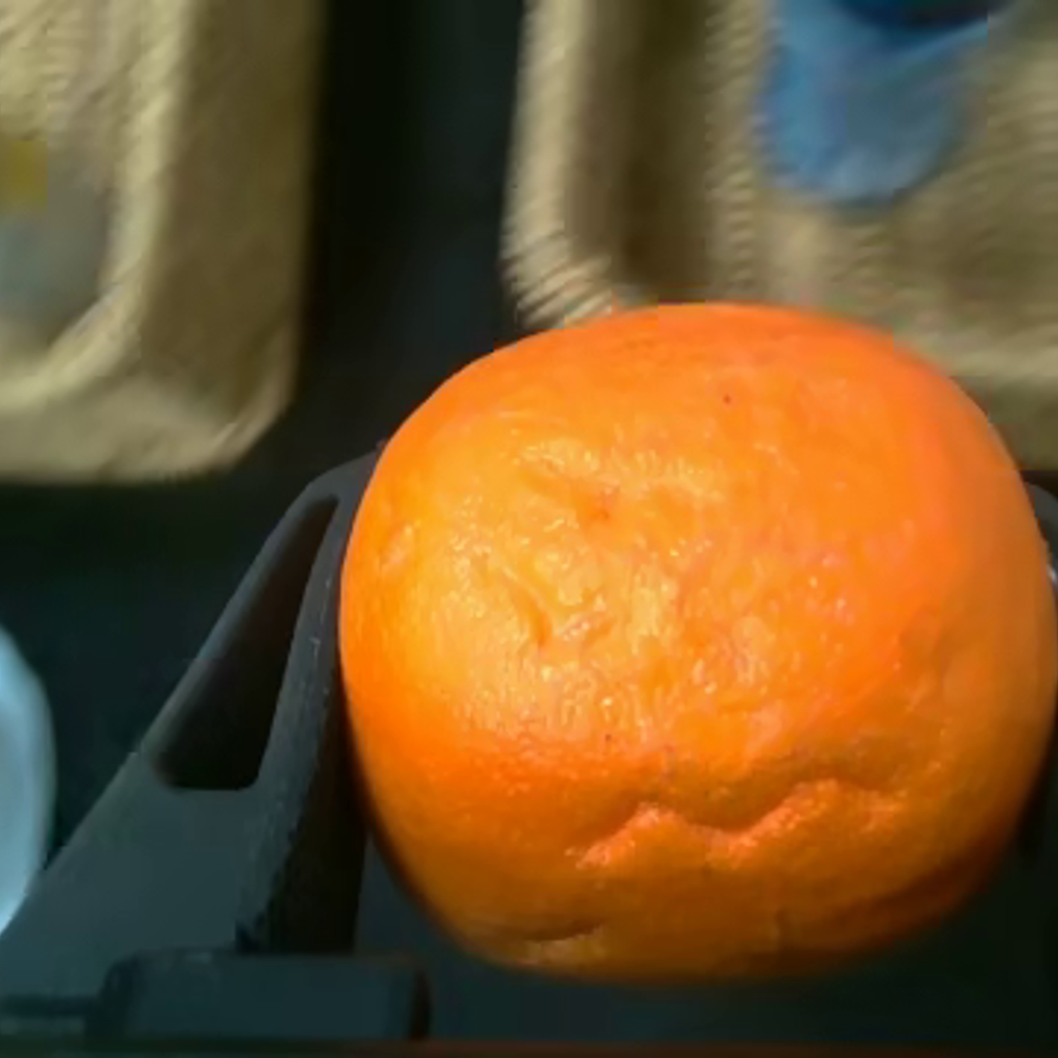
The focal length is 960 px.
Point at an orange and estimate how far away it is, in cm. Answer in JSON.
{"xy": [700, 601], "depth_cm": 7.1}
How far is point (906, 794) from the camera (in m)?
0.071
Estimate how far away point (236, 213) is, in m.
0.214
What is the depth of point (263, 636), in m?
0.093
